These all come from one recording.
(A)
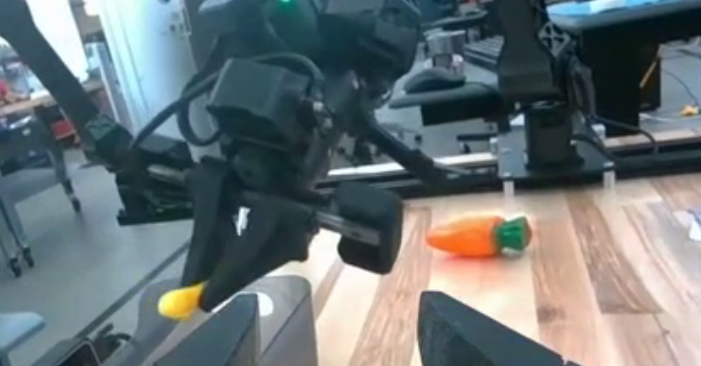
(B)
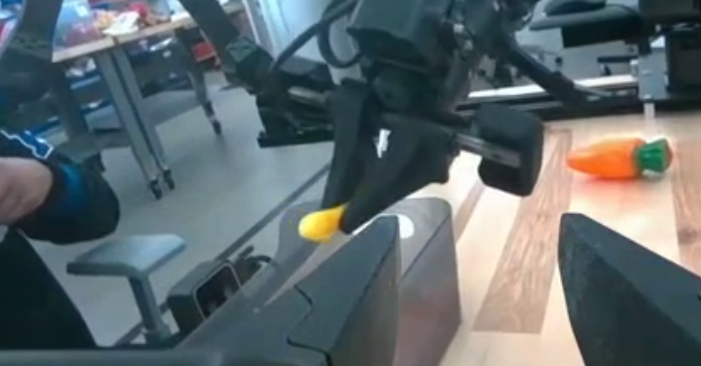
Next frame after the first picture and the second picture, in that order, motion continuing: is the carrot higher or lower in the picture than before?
higher
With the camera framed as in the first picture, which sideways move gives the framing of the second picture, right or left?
left
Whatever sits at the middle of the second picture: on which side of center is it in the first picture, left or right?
left
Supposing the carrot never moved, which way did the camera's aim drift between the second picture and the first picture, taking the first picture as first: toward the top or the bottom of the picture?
the bottom
